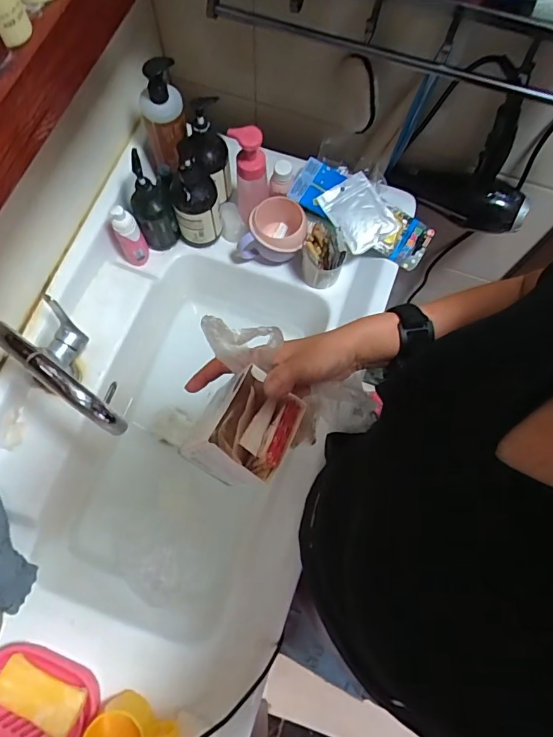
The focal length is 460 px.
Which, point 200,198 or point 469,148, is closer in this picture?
point 200,198

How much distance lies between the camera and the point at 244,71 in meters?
0.925

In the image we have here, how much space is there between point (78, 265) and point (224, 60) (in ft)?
1.641

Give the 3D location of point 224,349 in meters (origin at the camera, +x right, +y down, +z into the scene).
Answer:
(-0.043, -0.016, 0.383)

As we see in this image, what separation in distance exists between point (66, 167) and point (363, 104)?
464 mm

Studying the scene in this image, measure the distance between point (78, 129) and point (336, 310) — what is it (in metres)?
0.494

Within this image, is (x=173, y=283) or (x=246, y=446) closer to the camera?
(x=246, y=446)

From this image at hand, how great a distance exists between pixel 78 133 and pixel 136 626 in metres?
0.736

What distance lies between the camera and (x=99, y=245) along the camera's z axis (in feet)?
2.488

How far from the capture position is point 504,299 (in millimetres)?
456

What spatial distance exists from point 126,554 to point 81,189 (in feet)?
1.875

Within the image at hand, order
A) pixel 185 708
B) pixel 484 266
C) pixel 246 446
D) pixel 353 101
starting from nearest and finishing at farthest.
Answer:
pixel 246 446, pixel 185 708, pixel 353 101, pixel 484 266

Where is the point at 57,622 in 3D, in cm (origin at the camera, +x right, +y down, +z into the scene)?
(-30.1, 34.8, 63.7)

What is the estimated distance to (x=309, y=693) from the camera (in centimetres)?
128.5

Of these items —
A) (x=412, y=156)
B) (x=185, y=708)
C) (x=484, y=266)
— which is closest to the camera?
(x=185, y=708)

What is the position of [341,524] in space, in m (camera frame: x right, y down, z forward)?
(0.073, 0.174, 0.515)

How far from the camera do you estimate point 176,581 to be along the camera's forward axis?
27.14 inches

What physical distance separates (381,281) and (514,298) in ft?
1.194

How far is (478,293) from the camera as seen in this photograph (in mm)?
464

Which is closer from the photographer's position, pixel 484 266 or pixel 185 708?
pixel 185 708

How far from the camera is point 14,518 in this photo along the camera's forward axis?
2.161ft

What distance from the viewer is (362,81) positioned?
0.695m
